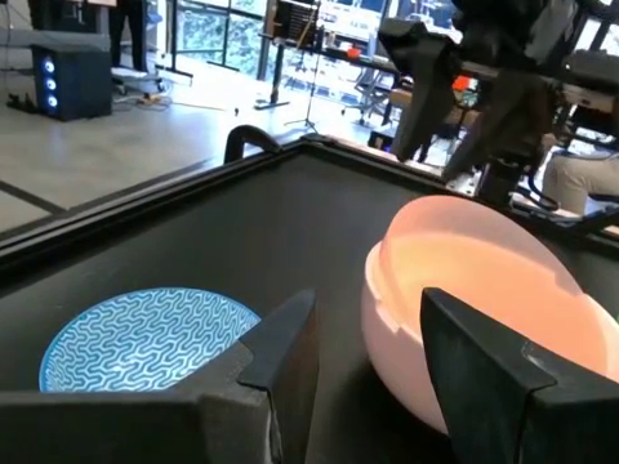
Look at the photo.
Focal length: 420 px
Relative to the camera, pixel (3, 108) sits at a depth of 309 cm.
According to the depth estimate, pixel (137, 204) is 47 cm from the camera.
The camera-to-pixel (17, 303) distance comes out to 32 cm.
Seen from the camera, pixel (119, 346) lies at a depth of 26 cm.
